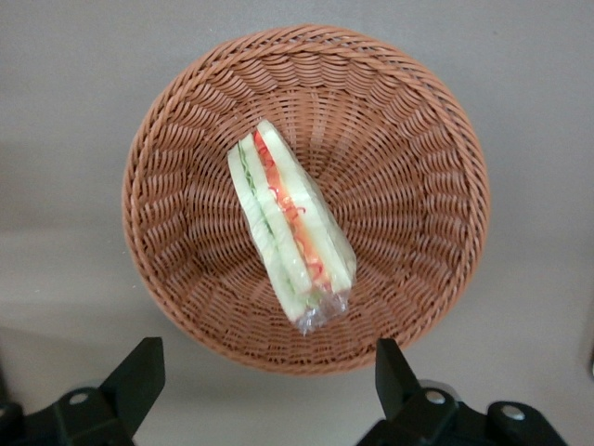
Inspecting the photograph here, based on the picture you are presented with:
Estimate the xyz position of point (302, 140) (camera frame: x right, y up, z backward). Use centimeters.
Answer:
(0.2, 7.4, -30.5)

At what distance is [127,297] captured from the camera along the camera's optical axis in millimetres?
377

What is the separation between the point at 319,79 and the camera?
282 millimetres

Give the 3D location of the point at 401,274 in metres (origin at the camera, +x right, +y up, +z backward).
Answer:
(0.098, -0.045, -0.345)

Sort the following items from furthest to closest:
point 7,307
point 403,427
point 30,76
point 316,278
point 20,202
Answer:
point 7,307, point 20,202, point 30,76, point 316,278, point 403,427

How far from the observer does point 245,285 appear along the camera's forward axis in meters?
0.354

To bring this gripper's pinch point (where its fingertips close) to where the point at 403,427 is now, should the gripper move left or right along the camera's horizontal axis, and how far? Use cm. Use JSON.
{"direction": "right", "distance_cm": 3.7}

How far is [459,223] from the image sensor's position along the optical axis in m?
0.295

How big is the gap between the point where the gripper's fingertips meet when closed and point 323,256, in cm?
8.0

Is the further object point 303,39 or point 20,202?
point 20,202

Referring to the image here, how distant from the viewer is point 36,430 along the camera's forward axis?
9.8 centimetres

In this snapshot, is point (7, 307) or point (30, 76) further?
point (7, 307)

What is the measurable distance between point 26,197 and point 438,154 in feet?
1.235

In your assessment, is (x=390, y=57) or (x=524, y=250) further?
(x=524, y=250)

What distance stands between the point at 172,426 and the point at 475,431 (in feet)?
1.446

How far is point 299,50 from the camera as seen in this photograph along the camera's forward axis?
0.796ft

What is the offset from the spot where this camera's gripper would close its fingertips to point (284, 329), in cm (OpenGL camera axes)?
(-0.3, -4.8, -19.5)

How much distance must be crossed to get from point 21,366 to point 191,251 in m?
0.263

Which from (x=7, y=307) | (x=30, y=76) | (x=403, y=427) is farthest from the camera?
(x=7, y=307)

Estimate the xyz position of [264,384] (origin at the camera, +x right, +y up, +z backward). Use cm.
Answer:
(-4.1, -18.0, -41.4)

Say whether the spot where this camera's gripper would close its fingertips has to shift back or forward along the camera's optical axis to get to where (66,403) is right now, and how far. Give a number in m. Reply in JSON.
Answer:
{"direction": "back", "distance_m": 0.063}

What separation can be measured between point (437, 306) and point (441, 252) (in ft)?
0.153

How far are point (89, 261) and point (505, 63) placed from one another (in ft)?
1.397

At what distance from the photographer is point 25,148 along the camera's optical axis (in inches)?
12.81

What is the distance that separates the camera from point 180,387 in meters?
0.418

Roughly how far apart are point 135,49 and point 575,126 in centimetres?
38.3

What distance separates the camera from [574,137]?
1.041ft
